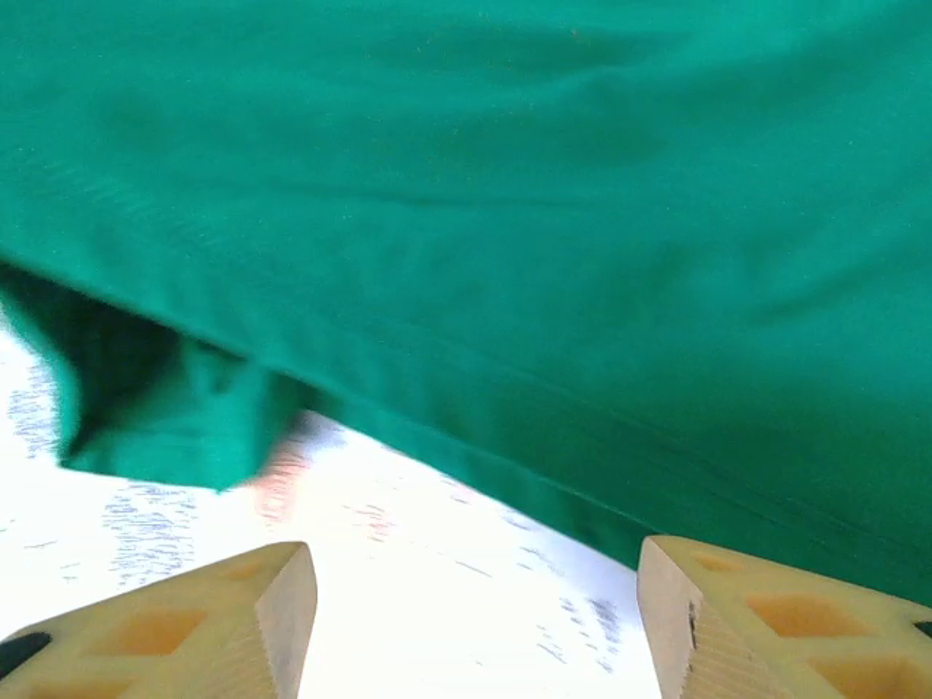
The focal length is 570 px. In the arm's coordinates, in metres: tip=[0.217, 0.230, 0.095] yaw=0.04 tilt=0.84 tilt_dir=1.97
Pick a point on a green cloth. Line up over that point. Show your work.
Green cloth: pixel (593, 254)
Where the gripper would land: (578, 555)
Gap right in the image: about 0.014 m
Gap up in the image: about 0.092 m
Image right, in the arm's axes = (cos(yaw), sin(yaw)) = (cos(0.04), sin(0.04)) = (0.999, 0.040)
Image up, in the arm's axes = (-sin(yaw), cos(yaw)) = (-0.040, 0.999)
Move = gap right * image right + gap up * image up = 0.014 * (0.999, 0.040) + 0.092 * (-0.040, 0.999) = (0.010, 0.092) m
New position = tip + move = (0.217, 0.230) + (0.010, 0.092) = (0.227, 0.322) m
Length of the move = sqrt(0.010^2 + 0.092^2) = 0.093 m
Lined up to begin with (within 0.02 m)? 0.093 >= 0.02, so no
